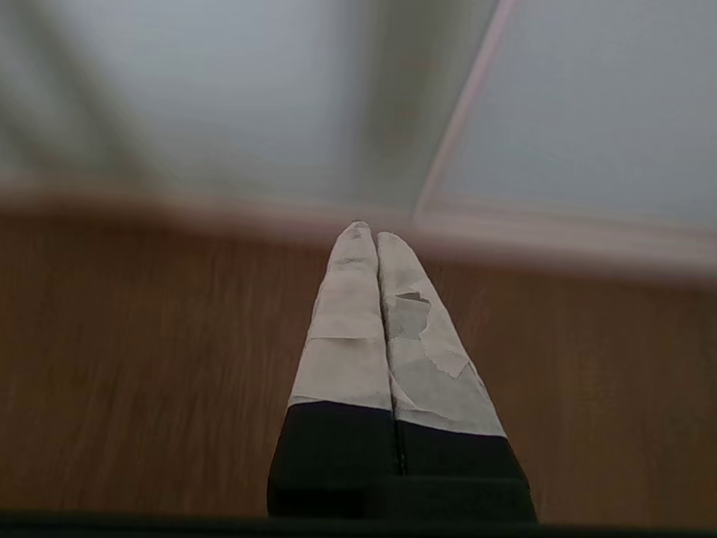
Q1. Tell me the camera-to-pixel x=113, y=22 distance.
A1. That's 42.3cm.

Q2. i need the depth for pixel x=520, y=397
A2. Approximately 76.2cm.

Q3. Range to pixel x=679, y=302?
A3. Close to 86.6cm.

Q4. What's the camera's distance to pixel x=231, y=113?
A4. 53.0cm from the camera.

